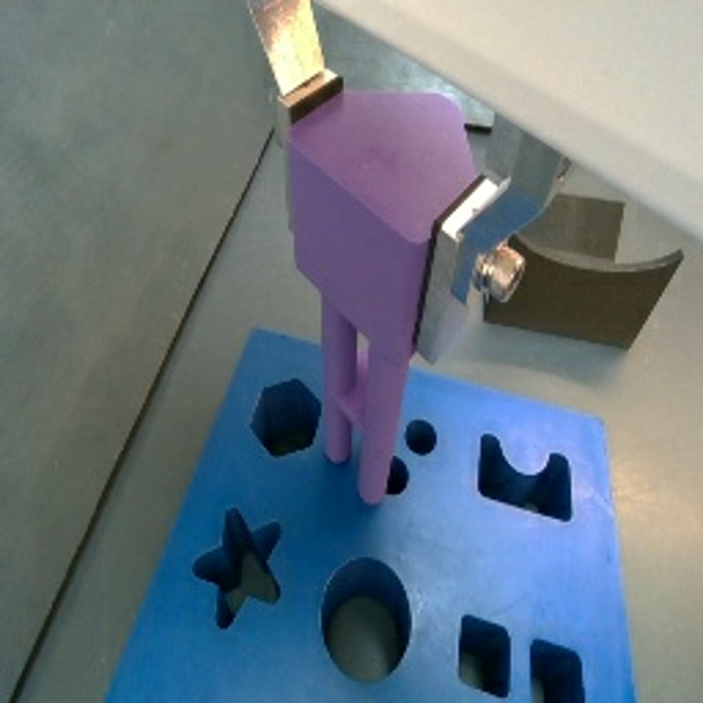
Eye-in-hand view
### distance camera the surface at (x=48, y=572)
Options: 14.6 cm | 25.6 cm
25.6 cm

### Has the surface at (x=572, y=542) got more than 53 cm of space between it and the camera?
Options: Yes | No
No

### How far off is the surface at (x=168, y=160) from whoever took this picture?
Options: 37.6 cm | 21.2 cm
37.6 cm

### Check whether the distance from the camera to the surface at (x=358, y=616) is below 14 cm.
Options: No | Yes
No

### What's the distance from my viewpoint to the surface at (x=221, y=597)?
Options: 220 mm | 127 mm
220 mm

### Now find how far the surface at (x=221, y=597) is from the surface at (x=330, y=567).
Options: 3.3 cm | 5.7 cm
5.7 cm

